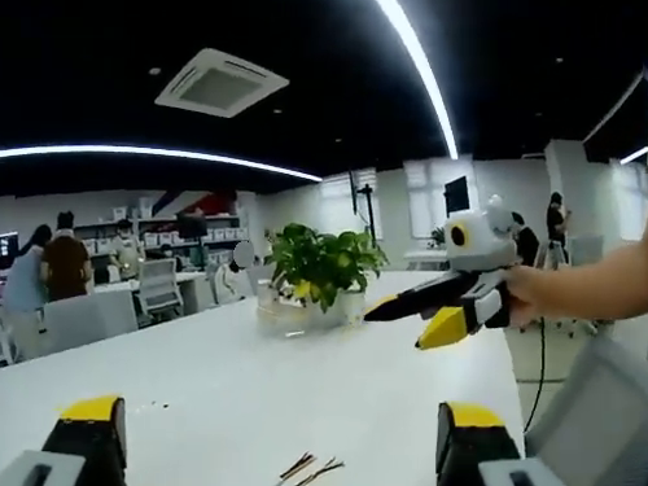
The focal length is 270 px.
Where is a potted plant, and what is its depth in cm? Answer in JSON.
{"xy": [320, 266], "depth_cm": 79.6}
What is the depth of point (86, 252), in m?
1.893
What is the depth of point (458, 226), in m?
0.258
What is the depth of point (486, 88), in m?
2.058
